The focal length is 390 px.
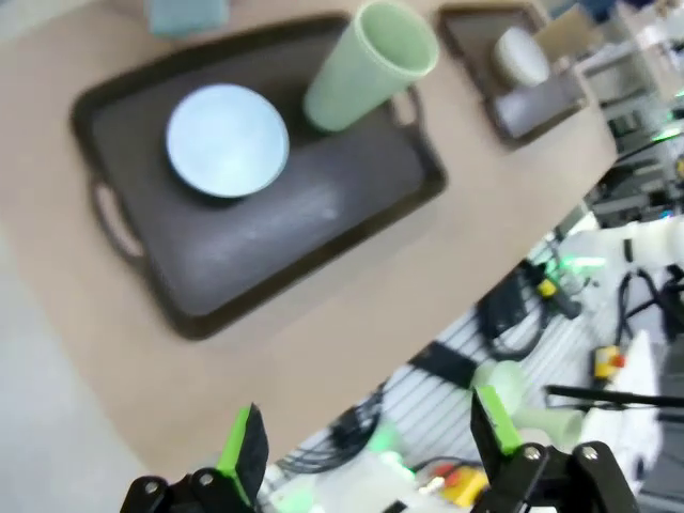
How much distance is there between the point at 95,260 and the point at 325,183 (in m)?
0.281

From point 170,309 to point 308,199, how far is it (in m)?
0.203

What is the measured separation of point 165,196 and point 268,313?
0.171 metres

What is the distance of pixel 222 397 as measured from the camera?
1.283ft

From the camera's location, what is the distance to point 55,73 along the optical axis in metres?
0.300

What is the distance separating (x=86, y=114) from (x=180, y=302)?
0.225 metres

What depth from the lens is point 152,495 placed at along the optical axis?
83mm

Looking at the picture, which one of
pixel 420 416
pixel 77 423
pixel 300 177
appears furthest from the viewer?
pixel 420 416

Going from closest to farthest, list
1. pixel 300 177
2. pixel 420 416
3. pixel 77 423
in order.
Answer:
pixel 77 423 → pixel 300 177 → pixel 420 416

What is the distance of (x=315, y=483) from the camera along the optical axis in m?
0.481

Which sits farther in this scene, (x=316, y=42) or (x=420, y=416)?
(x=420, y=416)

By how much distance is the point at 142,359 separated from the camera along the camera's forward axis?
1.140 ft

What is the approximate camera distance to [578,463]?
0.275 feet

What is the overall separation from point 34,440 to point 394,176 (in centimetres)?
55.2

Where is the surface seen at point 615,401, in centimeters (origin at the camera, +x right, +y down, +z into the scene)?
(67.1, 32.9, 72.3)

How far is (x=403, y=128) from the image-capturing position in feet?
1.801

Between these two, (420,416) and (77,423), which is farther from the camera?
(420,416)

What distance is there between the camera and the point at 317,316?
462 mm

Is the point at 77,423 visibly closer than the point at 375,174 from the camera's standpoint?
Yes

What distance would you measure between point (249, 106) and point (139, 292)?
23.0 cm

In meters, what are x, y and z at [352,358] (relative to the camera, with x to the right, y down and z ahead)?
(0.020, 0.119, 0.482)

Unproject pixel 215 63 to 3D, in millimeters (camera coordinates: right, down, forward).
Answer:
(-144, -238, 402)

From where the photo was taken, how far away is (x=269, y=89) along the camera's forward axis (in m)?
0.442
